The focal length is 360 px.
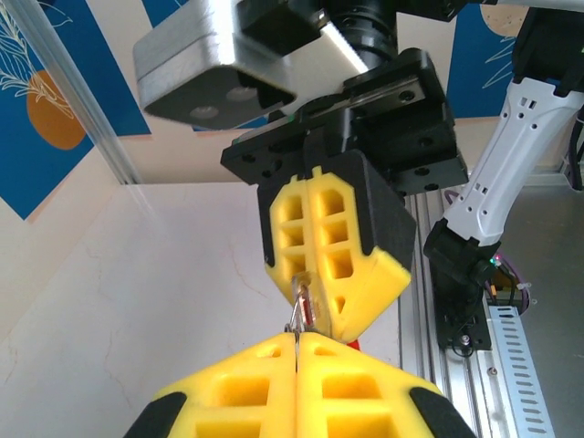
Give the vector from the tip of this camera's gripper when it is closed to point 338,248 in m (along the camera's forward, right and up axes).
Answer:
(0.040, 0.015, 0.024)

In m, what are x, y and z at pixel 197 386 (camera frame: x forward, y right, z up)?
(0.067, -0.018, -0.032)

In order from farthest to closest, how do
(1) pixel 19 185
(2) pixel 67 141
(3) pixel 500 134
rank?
1. (2) pixel 67 141
2. (1) pixel 19 185
3. (3) pixel 500 134

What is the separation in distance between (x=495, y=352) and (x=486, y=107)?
443 millimetres

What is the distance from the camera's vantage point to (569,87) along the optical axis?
1.140 feet

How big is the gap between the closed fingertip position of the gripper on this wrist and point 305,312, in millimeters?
30

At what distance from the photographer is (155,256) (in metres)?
0.74

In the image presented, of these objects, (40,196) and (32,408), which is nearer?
(32,408)

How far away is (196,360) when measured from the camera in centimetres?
56.6

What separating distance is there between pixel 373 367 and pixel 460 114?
2.394 ft

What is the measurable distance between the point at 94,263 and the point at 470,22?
2.768 ft

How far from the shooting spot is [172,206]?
853mm

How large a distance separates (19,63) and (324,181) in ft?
2.67

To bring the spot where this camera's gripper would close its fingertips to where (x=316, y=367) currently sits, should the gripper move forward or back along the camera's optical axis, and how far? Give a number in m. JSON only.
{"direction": "back", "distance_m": 0.021}

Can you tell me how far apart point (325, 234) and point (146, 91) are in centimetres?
7.9

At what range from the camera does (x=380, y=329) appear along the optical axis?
553 mm

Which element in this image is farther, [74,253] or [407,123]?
[74,253]

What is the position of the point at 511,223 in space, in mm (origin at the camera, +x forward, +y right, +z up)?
(654, 402, -9)

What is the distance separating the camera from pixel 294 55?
0.417ft

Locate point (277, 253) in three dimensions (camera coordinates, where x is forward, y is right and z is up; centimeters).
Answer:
(14.9, -0.6, -1.4)

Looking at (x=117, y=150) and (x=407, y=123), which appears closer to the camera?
(x=407, y=123)

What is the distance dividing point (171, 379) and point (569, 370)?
1.845 ft

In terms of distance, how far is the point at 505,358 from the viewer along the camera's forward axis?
0.49 metres

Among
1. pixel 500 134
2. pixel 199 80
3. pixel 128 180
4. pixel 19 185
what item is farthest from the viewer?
pixel 128 180

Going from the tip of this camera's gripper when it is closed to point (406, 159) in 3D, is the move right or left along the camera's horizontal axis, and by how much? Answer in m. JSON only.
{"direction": "right", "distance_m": 0.050}

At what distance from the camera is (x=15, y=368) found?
0.61m

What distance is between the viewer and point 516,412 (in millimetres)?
445
